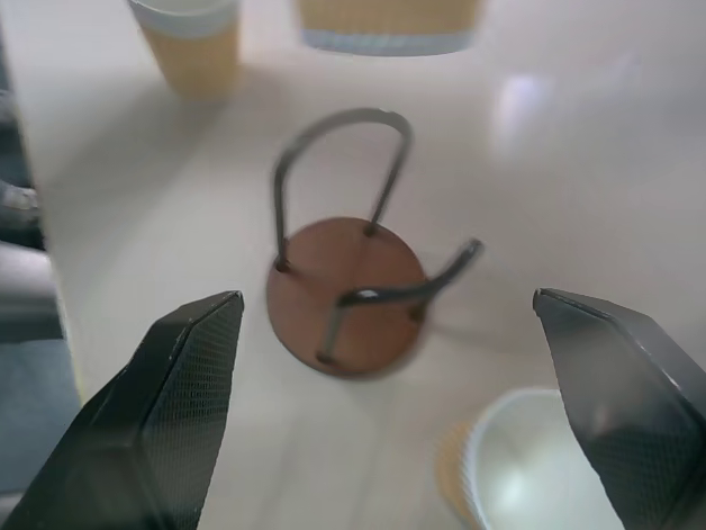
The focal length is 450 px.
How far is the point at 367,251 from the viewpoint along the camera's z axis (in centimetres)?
28.9

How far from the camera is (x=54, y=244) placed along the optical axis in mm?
273

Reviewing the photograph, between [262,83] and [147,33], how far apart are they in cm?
9.3

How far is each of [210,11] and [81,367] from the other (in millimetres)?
220

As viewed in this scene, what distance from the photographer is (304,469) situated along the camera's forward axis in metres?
0.24

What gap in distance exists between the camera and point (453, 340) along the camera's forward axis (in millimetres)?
284

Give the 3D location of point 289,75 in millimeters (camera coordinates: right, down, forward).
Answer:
(-50, -149, 347)

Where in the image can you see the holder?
(347, 292)

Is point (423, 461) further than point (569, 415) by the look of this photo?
Yes

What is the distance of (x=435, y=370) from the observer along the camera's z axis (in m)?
0.28

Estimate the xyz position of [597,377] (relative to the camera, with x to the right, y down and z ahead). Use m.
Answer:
(0.043, 0.020, 0.077)

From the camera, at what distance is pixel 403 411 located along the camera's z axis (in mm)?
263

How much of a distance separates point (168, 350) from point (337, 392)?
204 mm

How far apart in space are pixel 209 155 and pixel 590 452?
0.967ft

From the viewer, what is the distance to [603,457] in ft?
0.25

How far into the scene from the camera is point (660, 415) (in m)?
0.06

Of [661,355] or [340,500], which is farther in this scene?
[340,500]

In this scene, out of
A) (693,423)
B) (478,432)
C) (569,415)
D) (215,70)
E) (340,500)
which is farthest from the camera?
(215,70)
